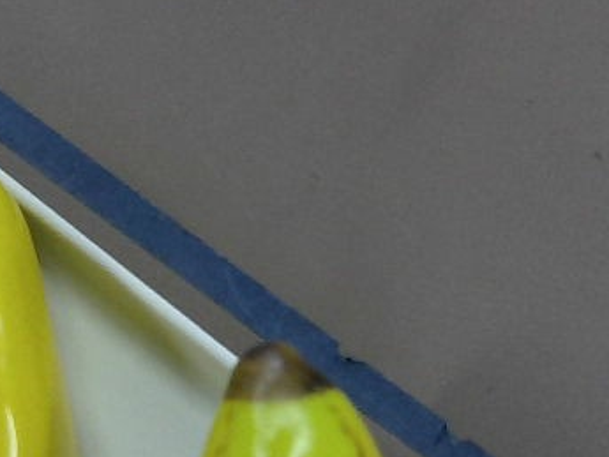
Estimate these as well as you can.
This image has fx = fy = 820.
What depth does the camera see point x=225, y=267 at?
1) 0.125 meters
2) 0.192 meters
2
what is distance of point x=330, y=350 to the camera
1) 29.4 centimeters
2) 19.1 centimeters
2
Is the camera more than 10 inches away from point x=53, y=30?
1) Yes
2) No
2
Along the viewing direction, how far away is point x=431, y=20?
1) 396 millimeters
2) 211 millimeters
2
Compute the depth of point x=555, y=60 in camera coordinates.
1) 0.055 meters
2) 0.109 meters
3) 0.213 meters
3
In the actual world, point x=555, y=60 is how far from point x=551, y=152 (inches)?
0.9 inches
